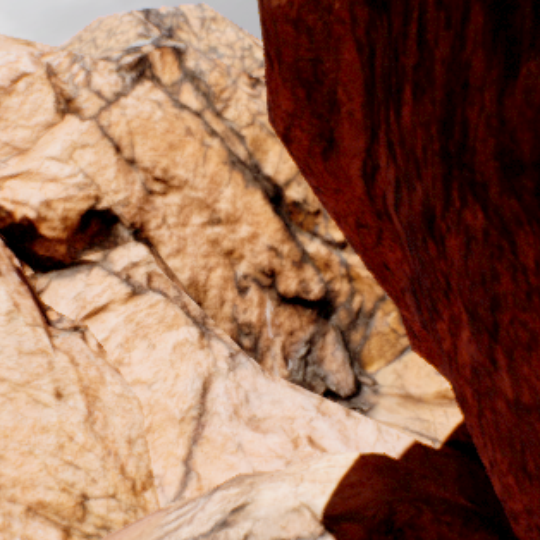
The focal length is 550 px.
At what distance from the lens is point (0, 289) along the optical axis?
15348mm

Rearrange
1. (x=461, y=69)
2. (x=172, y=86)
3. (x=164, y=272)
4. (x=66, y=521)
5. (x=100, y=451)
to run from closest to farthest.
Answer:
1. (x=461, y=69)
2. (x=66, y=521)
3. (x=100, y=451)
4. (x=164, y=272)
5. (x=172, y=86)

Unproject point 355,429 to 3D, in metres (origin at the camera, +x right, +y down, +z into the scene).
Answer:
(2.24, 4.32, 14.91)

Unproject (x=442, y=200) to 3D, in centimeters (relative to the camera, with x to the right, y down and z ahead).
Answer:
(88, -35, 293)

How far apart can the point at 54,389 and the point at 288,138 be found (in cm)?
1172

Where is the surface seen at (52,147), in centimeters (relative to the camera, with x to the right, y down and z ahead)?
(-798, -445, 1967)

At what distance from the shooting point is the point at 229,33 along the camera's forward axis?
2845 cm

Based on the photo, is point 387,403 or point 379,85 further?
point 387,403

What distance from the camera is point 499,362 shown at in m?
2.92

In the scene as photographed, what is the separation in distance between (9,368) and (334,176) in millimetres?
12197

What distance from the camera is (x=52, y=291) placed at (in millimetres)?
18344

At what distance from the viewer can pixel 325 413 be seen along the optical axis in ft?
51.0

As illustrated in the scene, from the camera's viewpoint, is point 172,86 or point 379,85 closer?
point 379,85

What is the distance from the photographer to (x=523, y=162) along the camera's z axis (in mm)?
2083

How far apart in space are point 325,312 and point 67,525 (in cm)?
1501

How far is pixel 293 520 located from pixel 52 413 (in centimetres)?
728

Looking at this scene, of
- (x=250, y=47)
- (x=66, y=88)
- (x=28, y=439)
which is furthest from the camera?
(x=250, y=47)

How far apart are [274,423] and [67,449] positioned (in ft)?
18.1

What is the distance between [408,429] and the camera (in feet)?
73.2

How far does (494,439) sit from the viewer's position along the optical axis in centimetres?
375

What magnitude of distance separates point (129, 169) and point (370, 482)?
1512 cm

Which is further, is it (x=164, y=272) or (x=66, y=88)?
(x=66, y=88)

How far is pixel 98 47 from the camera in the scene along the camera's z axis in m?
24.5
